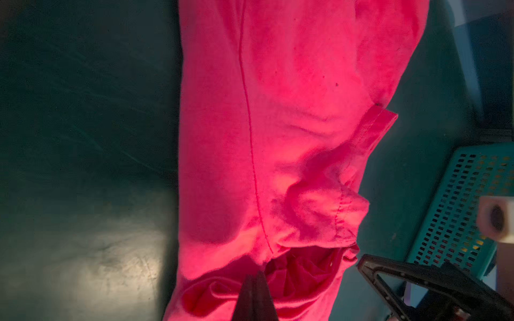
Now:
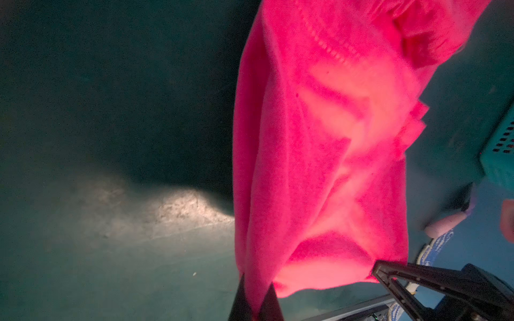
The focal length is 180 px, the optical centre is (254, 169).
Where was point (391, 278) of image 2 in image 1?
moved
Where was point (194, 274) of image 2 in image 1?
out of view
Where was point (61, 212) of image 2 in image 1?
out of view
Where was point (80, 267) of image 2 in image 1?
out of view
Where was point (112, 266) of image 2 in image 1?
out of view
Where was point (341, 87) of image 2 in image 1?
out of view
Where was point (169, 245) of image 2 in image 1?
out of view
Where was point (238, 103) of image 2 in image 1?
out of view
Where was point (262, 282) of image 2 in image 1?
moved
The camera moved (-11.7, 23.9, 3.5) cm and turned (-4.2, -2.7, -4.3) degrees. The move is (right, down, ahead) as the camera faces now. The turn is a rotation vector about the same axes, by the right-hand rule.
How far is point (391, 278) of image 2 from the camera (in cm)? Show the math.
In image 1: it moved, so can't triangulate
Depth ≈ 17.1 cm
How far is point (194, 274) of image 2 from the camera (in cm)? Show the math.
In image 1: out of view, so can't triangulate
Depth ≈ 15.5 cm
